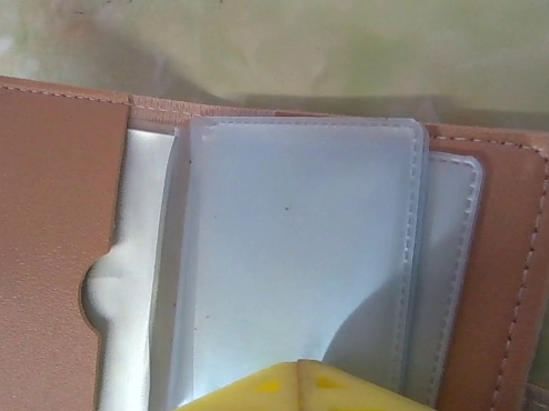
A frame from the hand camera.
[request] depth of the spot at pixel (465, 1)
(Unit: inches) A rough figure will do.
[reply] around 3 inches
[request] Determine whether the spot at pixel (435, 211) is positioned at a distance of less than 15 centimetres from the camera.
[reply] yes
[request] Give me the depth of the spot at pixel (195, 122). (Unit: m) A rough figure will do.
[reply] around 0.11 metres
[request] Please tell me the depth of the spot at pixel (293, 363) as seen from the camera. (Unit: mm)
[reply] around 88 millimetres
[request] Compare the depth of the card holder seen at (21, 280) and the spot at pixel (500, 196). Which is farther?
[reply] the card holder seen at (21, 280)
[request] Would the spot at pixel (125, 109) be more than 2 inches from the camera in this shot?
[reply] yes
